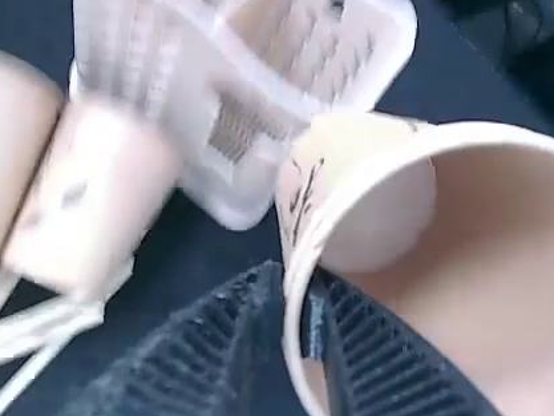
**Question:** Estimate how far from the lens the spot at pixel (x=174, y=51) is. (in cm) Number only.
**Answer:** 26.7

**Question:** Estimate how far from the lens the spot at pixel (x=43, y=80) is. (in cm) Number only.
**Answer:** 36.1

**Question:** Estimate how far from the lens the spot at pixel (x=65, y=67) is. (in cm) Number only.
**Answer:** 36.6

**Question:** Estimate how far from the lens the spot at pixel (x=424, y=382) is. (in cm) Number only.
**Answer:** 9.6

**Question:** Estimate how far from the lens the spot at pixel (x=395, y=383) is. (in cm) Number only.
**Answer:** 9.7

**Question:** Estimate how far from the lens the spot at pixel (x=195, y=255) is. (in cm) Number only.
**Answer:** 36.7

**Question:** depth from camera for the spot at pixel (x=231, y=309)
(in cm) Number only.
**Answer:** 11.4

